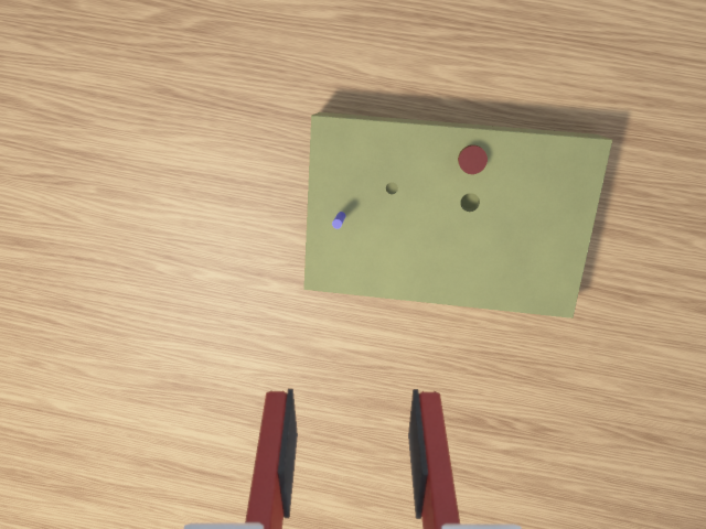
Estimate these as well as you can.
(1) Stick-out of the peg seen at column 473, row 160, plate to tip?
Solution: roughly 0.007 m
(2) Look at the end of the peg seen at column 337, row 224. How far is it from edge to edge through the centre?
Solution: roughly 0.006 m
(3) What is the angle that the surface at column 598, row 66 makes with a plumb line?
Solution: roughly 90°
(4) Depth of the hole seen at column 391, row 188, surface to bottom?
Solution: roughly 0.004 m
